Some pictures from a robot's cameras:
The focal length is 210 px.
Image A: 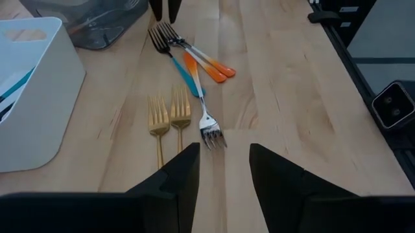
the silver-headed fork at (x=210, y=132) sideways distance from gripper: left: 0.9 cm
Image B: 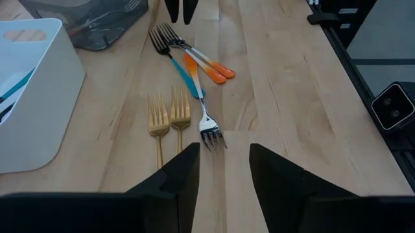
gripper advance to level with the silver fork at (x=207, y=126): 15.2 cm
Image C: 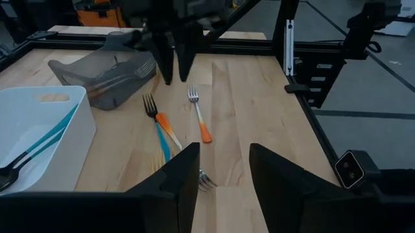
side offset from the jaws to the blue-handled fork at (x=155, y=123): left: 11.4 cm
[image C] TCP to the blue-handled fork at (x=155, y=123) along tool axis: 28.3 cm
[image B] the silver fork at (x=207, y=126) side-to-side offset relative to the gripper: left: 1.3 cm
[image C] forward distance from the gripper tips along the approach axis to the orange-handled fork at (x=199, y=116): 30.4 cm
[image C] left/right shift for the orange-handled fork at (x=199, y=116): left: 3.1 cm
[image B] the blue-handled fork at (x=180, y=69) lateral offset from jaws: left: 5.6 cm
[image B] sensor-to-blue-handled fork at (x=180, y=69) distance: 33.3 cm
